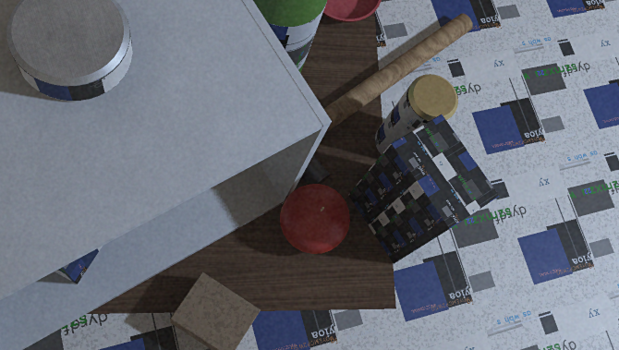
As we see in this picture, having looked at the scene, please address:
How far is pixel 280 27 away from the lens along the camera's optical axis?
25.63 inches

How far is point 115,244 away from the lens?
0.70 metres

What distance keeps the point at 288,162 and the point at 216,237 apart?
127mm

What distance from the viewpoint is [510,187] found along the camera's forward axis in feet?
2.67

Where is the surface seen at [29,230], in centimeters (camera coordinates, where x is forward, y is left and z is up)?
(47.4, 19.6, -3.9)

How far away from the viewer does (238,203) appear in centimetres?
74.0

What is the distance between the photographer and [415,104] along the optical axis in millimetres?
674

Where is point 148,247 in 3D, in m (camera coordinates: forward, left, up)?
(0.708, 0.169, -0.076)

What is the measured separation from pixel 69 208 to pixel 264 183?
0.968 feet

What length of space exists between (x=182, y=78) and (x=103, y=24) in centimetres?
7.1

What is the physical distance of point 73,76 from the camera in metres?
0.48

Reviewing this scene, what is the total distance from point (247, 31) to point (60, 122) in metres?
0.16

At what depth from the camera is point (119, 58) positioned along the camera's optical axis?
0.49 metres

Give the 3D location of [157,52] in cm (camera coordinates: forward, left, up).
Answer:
(53.3, 12.0, 9.7)

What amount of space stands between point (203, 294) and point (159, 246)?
0.08 m

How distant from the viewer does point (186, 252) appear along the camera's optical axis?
0.71m

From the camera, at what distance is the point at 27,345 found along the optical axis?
2.162ft

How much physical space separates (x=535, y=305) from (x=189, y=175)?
0.47 metres
